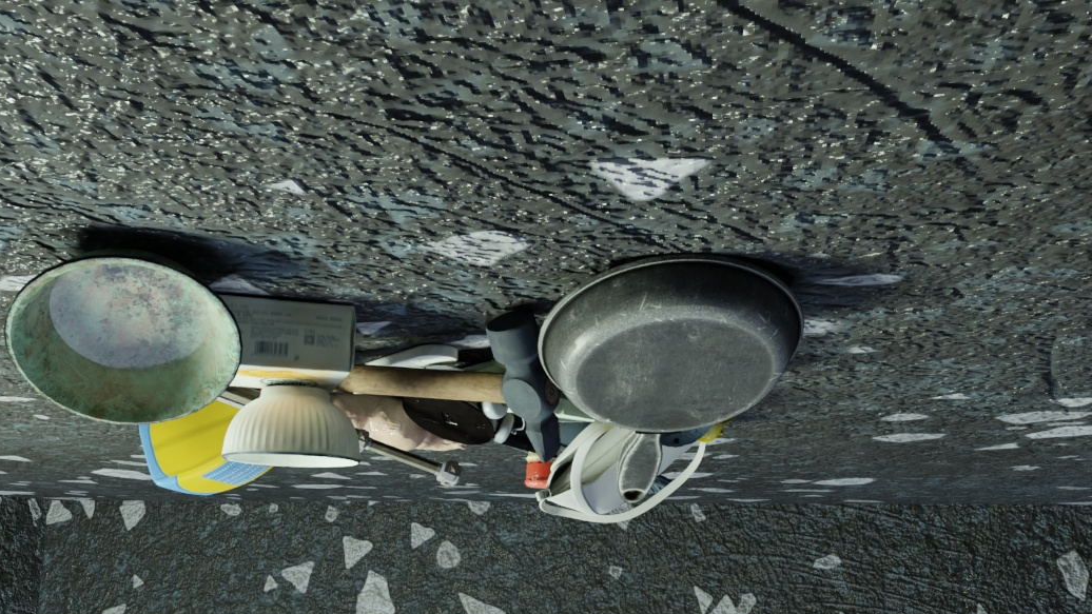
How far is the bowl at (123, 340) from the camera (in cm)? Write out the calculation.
Edges: (5, 343), (242, 343)
True span ≈ 16.6 cm
Span in the image = 242 − 5 = 237 px
Focal length ≈ 970 px
Depth = focal length × true span ÷ span in the image = 970 × 16.6 ÷ 237 = 67.9 cm
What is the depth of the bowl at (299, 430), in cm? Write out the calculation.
Edges: (222, 444), (360, 445)
True span ≈ 11.8 cm
Span in the image = √((360 − 222)² + (445 − 444)²) = 138 px
Depth = focal length × true span ÷ span in the image = 970 × 11.8 ÷ 138 = 82.9 cm
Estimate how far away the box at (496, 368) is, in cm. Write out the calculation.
Edges: (477, 364), (591, 422)
True span ≈ 13.8 cm
Span in the image = √((591 − 477)² + (422 − 364)²) = 128 px
Depth = focal length × true span ÷ span in the image = 970 × 13.8 ÷ 128 = 104.6 cm
